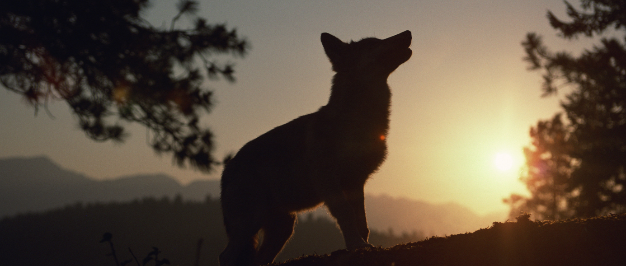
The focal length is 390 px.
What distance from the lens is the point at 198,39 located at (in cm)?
735

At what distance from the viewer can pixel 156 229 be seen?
2709 centimetres

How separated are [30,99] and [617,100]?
18.8 m

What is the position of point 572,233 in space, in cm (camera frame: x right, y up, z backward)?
(203, -78, -309)

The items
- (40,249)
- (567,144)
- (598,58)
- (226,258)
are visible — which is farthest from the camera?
(40,249)

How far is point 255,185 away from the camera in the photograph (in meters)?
4.65

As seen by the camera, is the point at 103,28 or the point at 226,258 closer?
the point at 226,258

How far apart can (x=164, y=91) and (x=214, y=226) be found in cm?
2261

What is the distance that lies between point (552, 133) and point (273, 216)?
24.4m

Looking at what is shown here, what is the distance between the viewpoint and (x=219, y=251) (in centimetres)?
2196

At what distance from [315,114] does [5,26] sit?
4.82m

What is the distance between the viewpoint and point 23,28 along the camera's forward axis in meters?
5.90

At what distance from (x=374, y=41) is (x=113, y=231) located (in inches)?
1106

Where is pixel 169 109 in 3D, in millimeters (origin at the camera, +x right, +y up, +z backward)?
(-2465, 403, -6757)

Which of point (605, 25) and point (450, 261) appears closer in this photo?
point (450, 261)

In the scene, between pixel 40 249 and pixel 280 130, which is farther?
pixel 40 249

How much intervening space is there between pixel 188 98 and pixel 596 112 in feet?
58.5

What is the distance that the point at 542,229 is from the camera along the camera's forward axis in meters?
3.22

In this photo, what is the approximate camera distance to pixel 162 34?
7.02 m

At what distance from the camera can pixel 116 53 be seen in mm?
6479

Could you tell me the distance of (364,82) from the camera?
4806 mm

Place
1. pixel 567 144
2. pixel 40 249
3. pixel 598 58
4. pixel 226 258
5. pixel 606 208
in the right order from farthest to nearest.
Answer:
pixel 40 249, pixel 567 144, pixel 606 208, pixel 598 58, pixel 226 258

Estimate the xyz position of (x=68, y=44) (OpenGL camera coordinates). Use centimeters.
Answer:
(-379, 137, -612)
